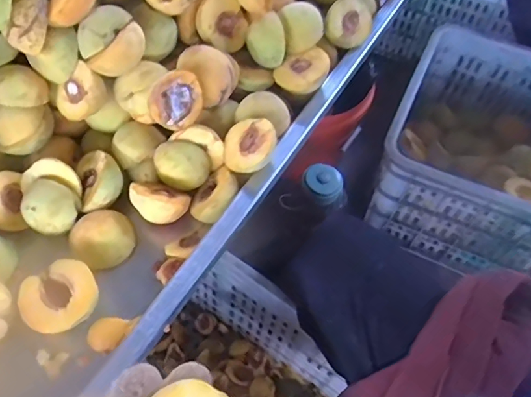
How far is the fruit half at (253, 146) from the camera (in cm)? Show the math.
Opposite edges: (249, 118), (249, 173)
Physical size ≈ 6.0 cm
Size in pixels = 173 − 118 = 55 px
Focal length ≈ 480 px
Depth = focal length × physical size / size in pixels = 480 × 6.0 / 55 = 52.4 cm
